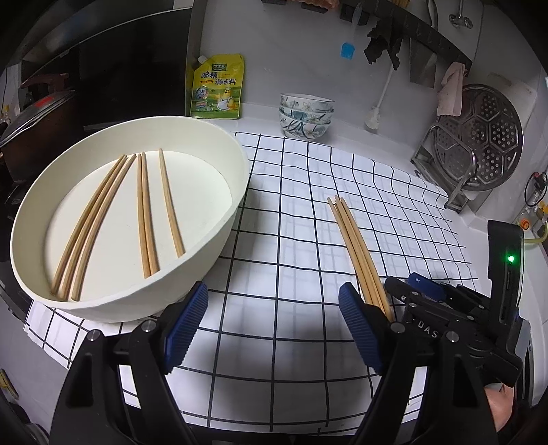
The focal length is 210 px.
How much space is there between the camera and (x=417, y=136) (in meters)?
0.492

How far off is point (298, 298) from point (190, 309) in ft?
0.424

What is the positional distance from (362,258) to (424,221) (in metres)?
0.210

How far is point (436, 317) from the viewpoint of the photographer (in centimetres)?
10.9

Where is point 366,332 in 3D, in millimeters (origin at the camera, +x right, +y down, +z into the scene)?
(40, 44, 76)

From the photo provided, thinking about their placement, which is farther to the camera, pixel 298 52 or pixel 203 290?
pixel 298 52

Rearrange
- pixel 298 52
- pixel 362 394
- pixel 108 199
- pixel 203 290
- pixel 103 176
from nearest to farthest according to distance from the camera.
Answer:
pixel 203 290, pixel 362 394, pixel 108 199, pixel 103 176, pixel 298 52

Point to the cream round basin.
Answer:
(219, 236)

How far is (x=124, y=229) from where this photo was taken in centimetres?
18.2

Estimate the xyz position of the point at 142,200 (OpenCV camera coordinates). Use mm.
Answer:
(-153, -34, 208)

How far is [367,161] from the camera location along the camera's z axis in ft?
1.252

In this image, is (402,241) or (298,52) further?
(298,52)

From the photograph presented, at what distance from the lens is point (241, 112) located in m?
0.482

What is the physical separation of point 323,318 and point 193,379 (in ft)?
0.430

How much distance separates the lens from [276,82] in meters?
0.430

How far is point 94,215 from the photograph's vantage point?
0.580 feet

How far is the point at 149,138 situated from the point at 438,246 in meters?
0.524

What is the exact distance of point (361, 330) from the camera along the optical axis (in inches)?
3.22
